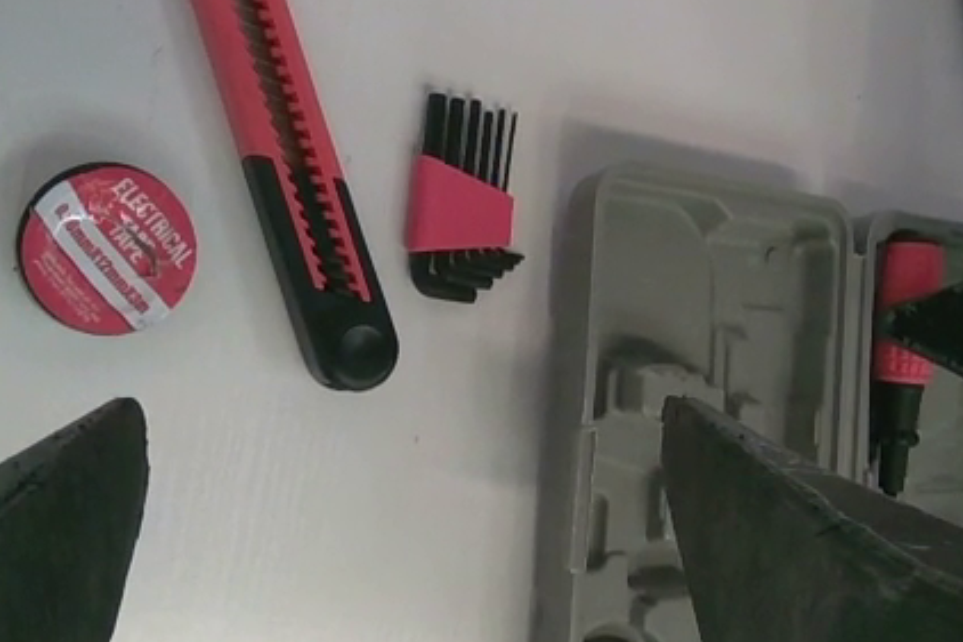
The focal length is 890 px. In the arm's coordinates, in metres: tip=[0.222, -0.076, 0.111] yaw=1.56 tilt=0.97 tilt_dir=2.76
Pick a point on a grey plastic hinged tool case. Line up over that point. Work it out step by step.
Grey plastic hinged tool case: at (724, 293)
Going straight down, the gripper lands at: (230, 382)
Error right in the picture ~ 0.176 m
Error up in the picture ~ 0.024 m
Picture right, in the arm's axes = (cos(yaw), sin(yaw)) = (cos(1.56), sin(1.56)) = (0.011, 1.000)
Picture up, in the arm's axes = (-sin(yaw), cos(yaw)) = (-1.000, 0.011)
Move = error right * picture right + error up * picture up = 0.176 * (0.011, 1.000) + 0.024 * (-1.000, 0.011) = (-0.022, 0.176) m
New position = tip + move = (0.222, -0.076) + (-0.022, 0.176) = (0.200, 0.100) m
Length of the move = sqrt((-0.022)**2 + 0.176**2) = 0.177 m
Lined up to begin with (within 0.02 m)? 0.177 >= 0.02, so no
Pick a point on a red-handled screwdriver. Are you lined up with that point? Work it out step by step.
Red-handled screwdriver: at (913, 263)
Going straight down, the gripper lands at: (230, 382)
Error right in the picture ~ 0.249 m
Error up in the picture ~ 0.035 m
Picture right, in the arm's axes = (cos(yaw), sin(yaw)) = (cos(1.56), sin(1.56)) = (0.011, 1.000)
Picture up, in the arm's axes = (-sin(yaw), cos(yaw)) = (-1.000, 0.011)
Move = error right * picture right + error up * picture up = 0.249 * (0.011, 1.000) + 0.035 * (-1.000, 0.011) = (-0.032, 0.249) m
New position = tip + move = (0.222, -0.076) + (-0.032, 0.249) = (0.190, 0.173) m
Length of the move = sqrt((-0.032)**2 + 0.249**2) = 0.251 m
Lined up (within 0.02 m)? 0.251 >= 0.02, so no
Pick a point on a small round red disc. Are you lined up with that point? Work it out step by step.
Small round red disc: at (106, 236)
Going straight down, the gripper lands at: (230, 382)
Error right in the picture ~ -0.034 m
Error up in the picture ~ 0.039 m
Picture right, in the arm's axes = (cos(yaw), sin(yaw)) = (cos(1.56), sin(1.56)) = (0.011, 1.000)
Picture up, in the arm's axes = (-sin(yaw), cos(yaw)) = (-1.000, 0.011)
Move = error right * picture right + error up * picture up = -0.034 * (0.011, 1.000) + 0.039 * (-1.000, 0.011) = (-0.039, -0.034) m
New position = tip + move = (0.222, -0.076) + (-0.039, -0.034) = (0.183, -0.110) m
Length of the move = sqrt((-0.039)**2 + (-0.034)**2) = 0.052 m
Lined up (within 0.02 m)? 0.052 >= 0.02, so no
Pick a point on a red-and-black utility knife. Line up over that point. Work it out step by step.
Red-and-black utility knife: at (259, 60)
Going straight down, the gripper lands at: (230, 382)
Error right in the picture ~ 0.005 m
Error up in the picture ~ 0.086 m
Picture right, in the arm's axes = (cos(yaw), sin(yaw)) = (cos(1.56), sin(1.56)) = (0.011, 1.000)
Picture up, in the arm's axes = (-sin(yaw), cos(yaw)) = (-1.000, 0.011)
Move = error right * picture right + error up * picture up = 0.005 * (0.011, 1.000) + 0.086 * (-1.000, 0.011) = (-0.086, 0.006) m
New position = tip + move = (0.222, -0.076) + (-0.086, 0.006) = (0.136, -0.070) m
Length of the move = sqrt((-0.086)**2 + 0.006**2) = 0.086 m
Lined up to begin with (within 0.02 m)? 0.086 >= 0.02, so no
